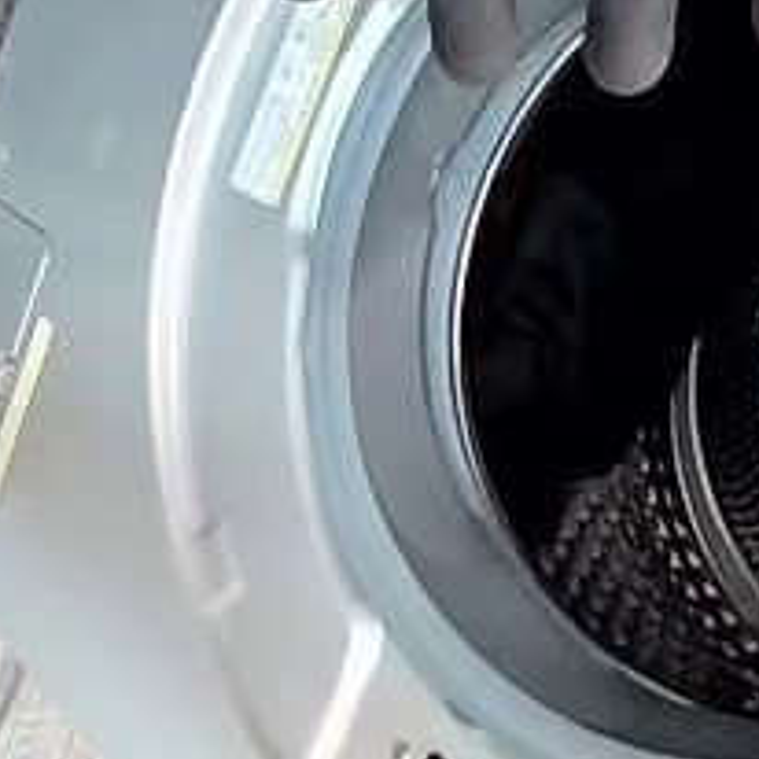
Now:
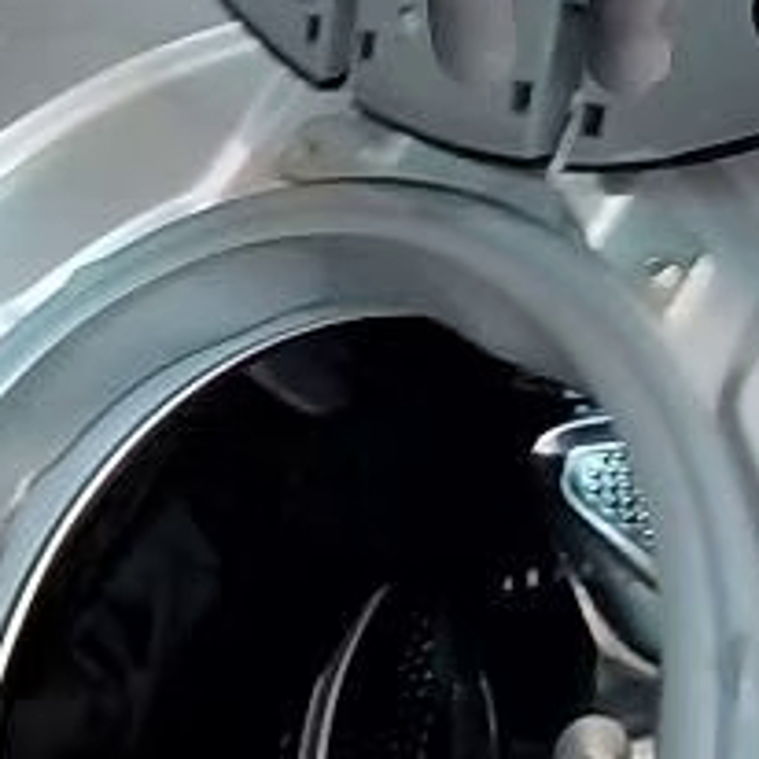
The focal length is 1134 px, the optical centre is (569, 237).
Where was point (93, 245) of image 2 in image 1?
out of view
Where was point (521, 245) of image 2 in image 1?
out of view
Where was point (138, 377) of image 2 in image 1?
[521, 41]
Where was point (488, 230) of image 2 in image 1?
out of view
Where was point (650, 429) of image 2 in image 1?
out of view
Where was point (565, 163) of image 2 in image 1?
out of view
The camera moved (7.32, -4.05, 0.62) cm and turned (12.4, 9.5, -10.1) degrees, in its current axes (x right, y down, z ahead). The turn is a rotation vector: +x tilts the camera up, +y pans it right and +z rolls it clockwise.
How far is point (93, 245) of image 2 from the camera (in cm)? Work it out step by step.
In image 1: out of view, so can't triangulate
Depth by eye ≈ 40.0 cm
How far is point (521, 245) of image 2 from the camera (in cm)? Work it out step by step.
In image 1: out of view, so can't triangulate
Depth by eye ≈ 33.5 cm
